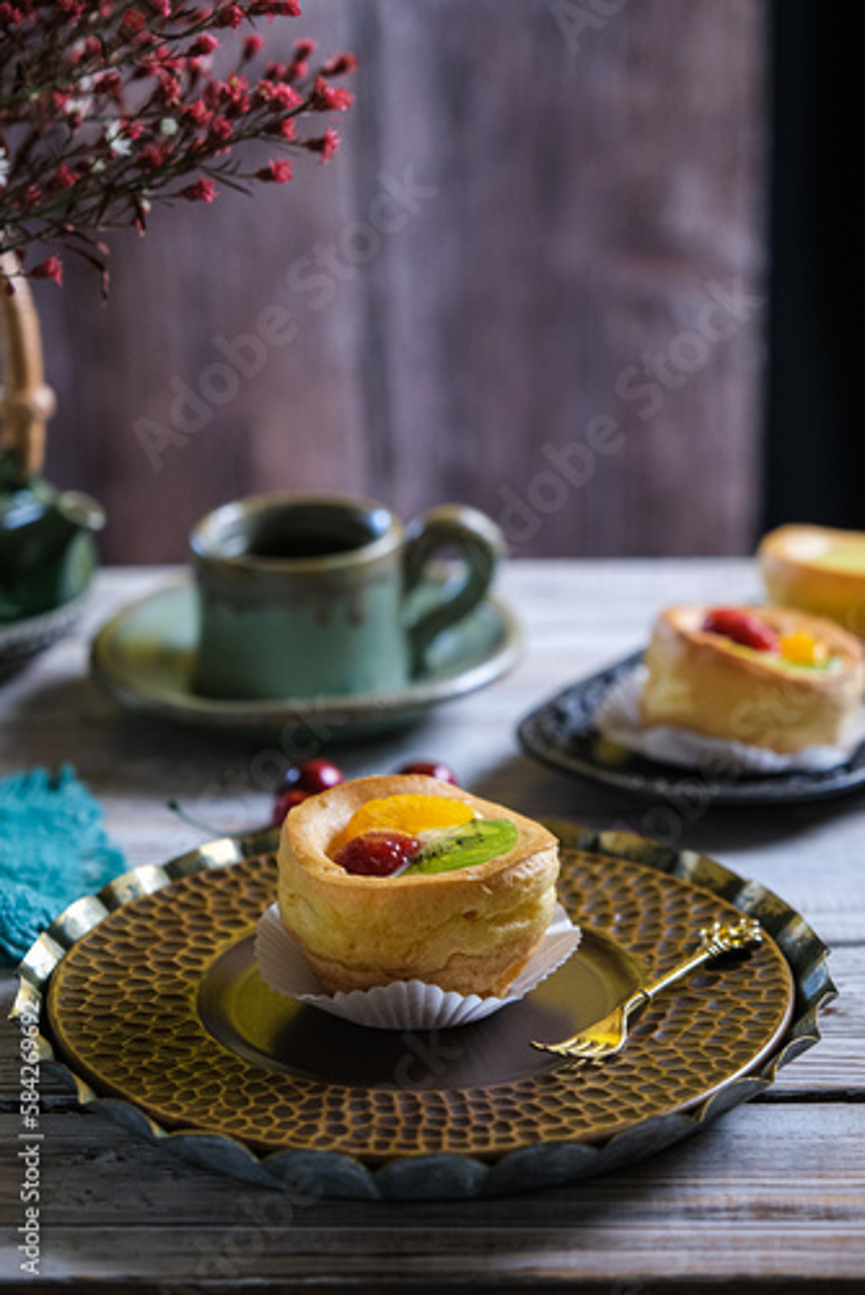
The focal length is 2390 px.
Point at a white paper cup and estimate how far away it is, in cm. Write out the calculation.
Location: (402, 993)
Opposite edges: (265, 982), (573, 951)
Size in the image = √((573 - 265)² + (982 - 951)²) = 310 px
Real size ≈ 8.2 cm
Depth = focal length · real size / size in the image = 2390 · 8.2 / 310 = 63.2 cm
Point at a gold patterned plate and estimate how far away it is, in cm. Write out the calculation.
Location: (413, 1089)
Opposite edges: (47, 1034), (817, 1034)
Size in the image = 817 - 47 = 770 px
Real size ≈ 19.8 cm
Depth = focal length · real size / size in the image = 2390 · 19.8 / 770 = 61.5 cm
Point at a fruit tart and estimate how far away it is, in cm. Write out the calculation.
Location: (415, 887)
Opposite edges: (280, 868), (555, 900)
Size in the image = √((555 - 280)² + (900 - 868)²) = 277 px
Real size ≈ 7.3 cm
Depth = focal length · real size / size in the image = 2390 · 7.3 / 277 = 63.0 cm
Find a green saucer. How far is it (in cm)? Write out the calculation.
Location: (169, 656)
Opposite edges: (91, 666), (511, 666)
Size in the image = 511 - 91 = 420 px
Real size ≈ 16.1 cm
Depth = focal length · real size / size in the image = 2390 · 16.1 / 420 = 91.6 cm
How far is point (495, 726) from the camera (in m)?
0.91
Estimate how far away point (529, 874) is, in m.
0.63
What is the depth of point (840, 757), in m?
0.84
